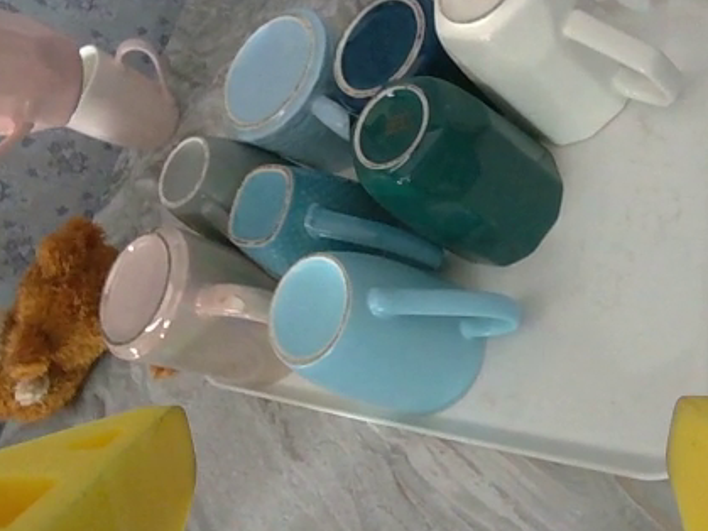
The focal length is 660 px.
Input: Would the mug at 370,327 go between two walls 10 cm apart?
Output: Yes.
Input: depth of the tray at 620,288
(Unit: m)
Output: About 0.347 m.
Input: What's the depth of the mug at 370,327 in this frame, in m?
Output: About 0.317 m.
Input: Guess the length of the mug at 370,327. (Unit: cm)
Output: About 12.1 cm.
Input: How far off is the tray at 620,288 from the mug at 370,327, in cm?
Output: About 13.3 cm.
